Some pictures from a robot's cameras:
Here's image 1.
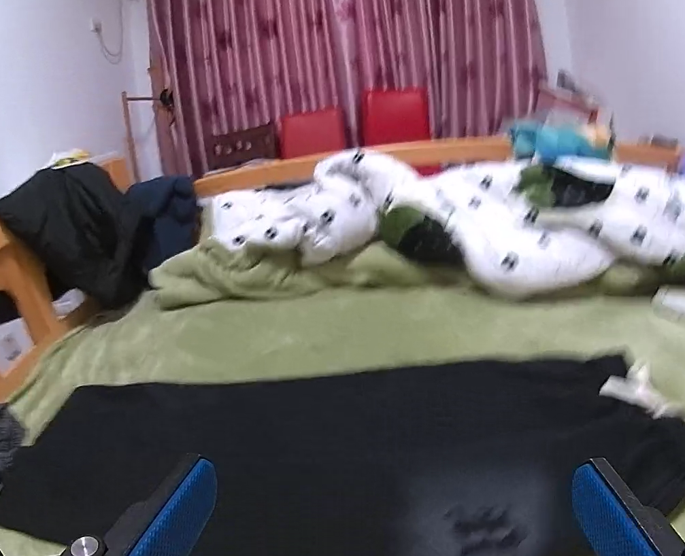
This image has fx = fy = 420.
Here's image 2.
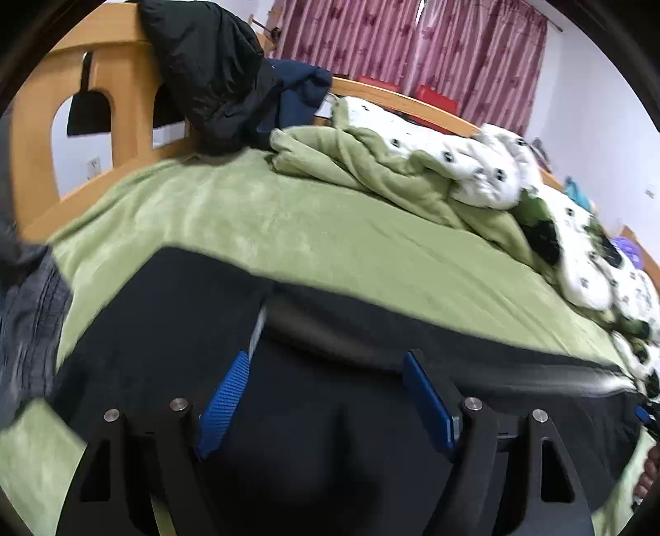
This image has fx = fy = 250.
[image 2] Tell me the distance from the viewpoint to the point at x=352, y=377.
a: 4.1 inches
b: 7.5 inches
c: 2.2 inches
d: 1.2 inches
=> b
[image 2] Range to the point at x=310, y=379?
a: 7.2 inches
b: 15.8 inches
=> a
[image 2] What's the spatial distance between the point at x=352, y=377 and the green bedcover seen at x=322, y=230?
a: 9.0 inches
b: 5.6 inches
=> a
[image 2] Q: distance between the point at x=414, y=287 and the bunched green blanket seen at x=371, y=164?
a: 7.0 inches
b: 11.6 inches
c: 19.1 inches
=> b
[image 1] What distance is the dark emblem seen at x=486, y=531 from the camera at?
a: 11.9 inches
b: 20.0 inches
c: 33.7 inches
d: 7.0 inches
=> a
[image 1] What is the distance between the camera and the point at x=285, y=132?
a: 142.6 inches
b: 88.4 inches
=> b
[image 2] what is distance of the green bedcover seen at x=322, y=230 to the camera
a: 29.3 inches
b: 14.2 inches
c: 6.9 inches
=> b
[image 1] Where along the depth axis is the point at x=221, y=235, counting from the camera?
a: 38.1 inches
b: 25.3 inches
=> a
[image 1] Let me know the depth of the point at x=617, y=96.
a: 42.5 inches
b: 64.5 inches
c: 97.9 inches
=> b
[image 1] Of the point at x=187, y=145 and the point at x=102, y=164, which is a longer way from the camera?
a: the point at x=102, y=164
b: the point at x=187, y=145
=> b
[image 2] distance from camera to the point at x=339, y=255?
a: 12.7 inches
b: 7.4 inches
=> a
